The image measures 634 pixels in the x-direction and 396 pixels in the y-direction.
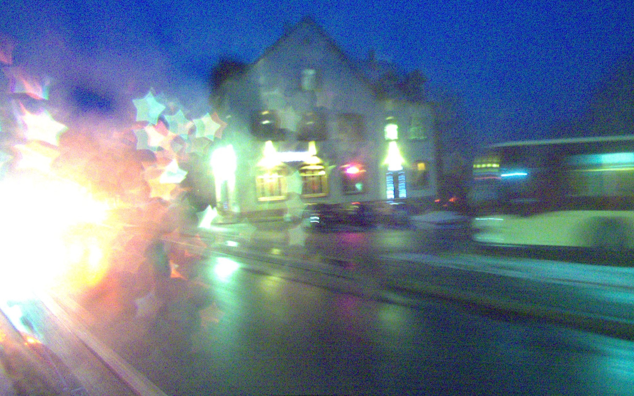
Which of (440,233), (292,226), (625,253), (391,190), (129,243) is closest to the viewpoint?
(625,253)

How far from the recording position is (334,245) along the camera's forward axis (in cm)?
1004

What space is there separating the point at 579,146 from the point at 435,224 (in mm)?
13357

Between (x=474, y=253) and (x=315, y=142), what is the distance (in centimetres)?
1893

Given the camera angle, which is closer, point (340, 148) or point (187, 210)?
point (340, 148)

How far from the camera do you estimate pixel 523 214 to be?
8507mm

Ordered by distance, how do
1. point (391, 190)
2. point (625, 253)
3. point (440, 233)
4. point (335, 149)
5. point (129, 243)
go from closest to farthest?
1. point (625, 253)
2. point (129, 243)
3. point (440, 233)
4. point (335, 149)
5. point (391, 190)

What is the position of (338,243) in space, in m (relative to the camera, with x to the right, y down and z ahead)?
(0.85, 1.45, 10.46)

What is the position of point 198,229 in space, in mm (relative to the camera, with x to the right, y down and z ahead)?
(-5434, 1537, 15772)

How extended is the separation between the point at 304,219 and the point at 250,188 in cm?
605

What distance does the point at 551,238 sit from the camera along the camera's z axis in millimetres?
8143

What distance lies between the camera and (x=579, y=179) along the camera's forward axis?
8140mm

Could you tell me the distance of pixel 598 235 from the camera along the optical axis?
26.2 feet

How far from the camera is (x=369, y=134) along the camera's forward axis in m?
27.5

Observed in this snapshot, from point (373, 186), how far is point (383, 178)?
1.54 m

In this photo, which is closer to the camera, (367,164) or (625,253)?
(625,253)

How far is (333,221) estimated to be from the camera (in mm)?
18846

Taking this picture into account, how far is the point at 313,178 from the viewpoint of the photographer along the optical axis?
2575 cm

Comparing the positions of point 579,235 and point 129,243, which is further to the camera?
point 129,243

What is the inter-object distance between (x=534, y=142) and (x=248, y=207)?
18327 mm

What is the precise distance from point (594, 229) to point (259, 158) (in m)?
19.4

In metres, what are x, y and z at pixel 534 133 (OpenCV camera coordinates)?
(5.76, -1.59, 8.52)

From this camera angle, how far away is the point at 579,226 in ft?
26.6
